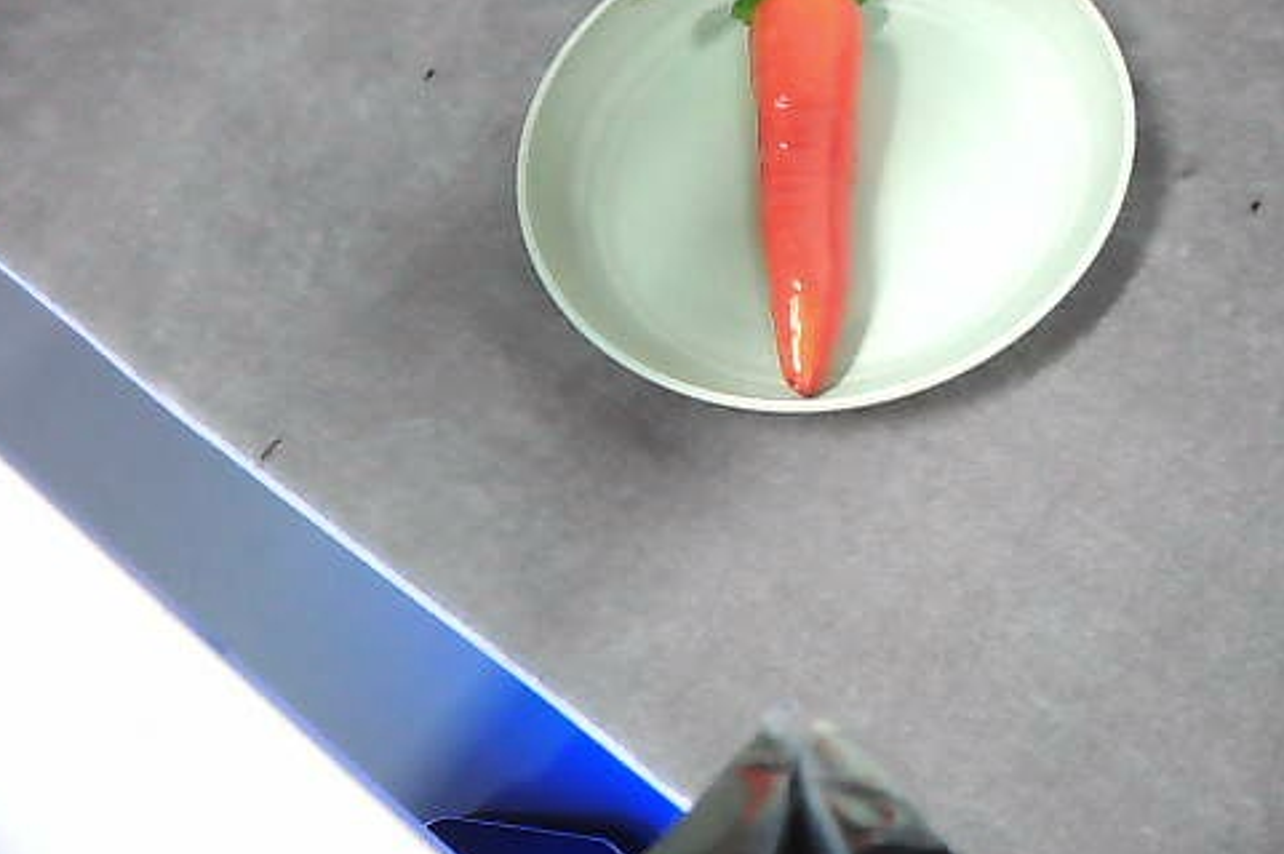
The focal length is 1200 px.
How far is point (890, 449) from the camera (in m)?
0.37
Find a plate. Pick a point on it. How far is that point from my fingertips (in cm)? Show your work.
Where the fingertips would meet: at (797, 753), depth ~ 13.4 cm
Plate: at (994, 86), depth ~ 40.7 cm
Forward = object depth - fingertip depth = 40.7 - 13.4 = 27.3 cm
Right of the fingertips ~ 6.6 cm
Down from the fingertips ~ -17.3 cm
Straight-line distance = sqrt(forward**2 + right**2 + down**2) = sqrt(27.3**2 + 6.6**2 + (-17.3)**2) = 33.0 cm
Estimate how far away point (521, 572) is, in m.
0.37
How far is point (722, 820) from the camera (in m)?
0.10
